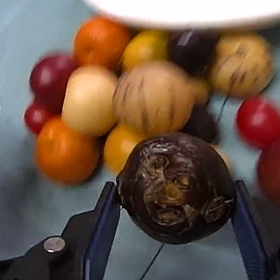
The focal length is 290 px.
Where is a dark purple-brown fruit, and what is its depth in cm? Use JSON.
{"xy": [175, 187], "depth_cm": 10.2}
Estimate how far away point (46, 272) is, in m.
0.064
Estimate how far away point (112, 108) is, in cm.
14.9
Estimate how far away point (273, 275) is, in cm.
6.8
